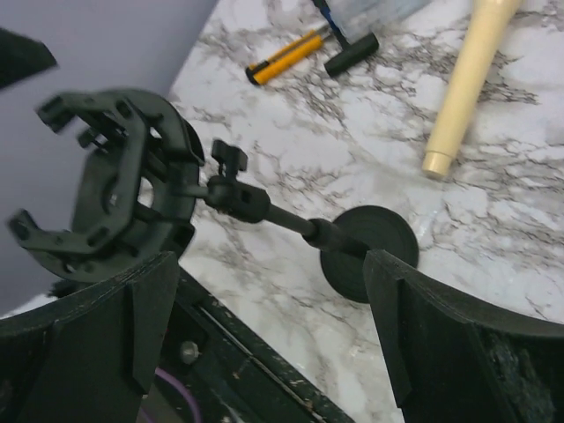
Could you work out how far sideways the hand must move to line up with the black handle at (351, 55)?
95 millimeters right

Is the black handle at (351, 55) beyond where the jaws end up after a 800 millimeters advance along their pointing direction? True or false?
false

